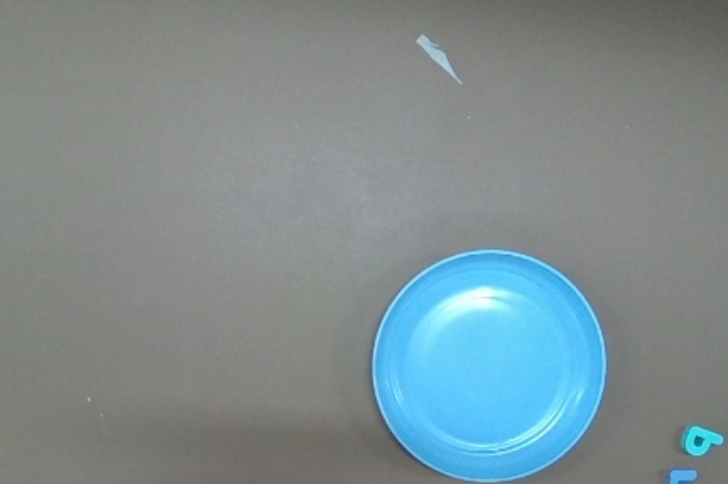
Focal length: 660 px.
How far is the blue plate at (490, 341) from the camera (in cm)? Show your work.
Actual size ≈ 19.7 cm
Edges: (489, 250), (489, 481)
Apparent size = 481 - 250 = 231 px
Depth = focal length · actual size / apparent size = 660 · 19.7 / 231 = 56.3 cm
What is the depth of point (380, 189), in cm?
56.7
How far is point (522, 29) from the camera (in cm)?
56.0
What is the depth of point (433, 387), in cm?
56.6
